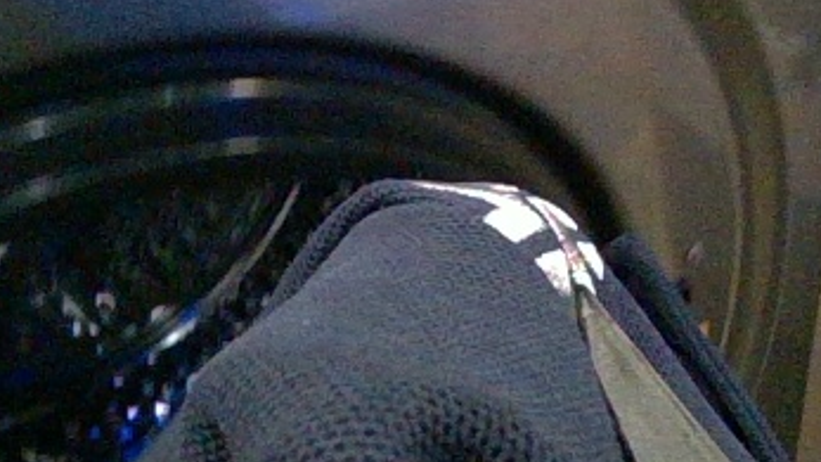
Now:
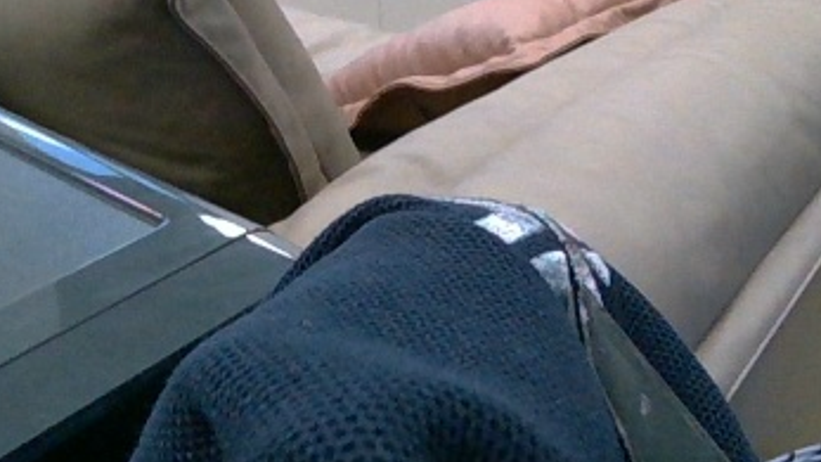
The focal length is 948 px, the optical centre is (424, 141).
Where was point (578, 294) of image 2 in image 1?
on the gripper
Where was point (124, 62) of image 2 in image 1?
out of view
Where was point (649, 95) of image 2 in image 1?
out of view
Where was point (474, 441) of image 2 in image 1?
on the gripper
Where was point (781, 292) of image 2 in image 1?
out of view
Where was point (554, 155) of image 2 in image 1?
out of view
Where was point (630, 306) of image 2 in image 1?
on the gripper
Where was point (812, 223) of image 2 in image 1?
out of view
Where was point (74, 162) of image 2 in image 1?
out of view
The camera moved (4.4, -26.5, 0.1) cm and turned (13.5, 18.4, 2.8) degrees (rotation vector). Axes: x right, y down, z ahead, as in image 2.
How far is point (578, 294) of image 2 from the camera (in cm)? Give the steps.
Same point in image 1: it moves with the camera, so can't triangulate
Depth ≈ 9.1 cm
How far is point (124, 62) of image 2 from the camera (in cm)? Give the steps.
Same point in image 1: out of view, so can't triangulate
Depth ≈ 64.7 cm
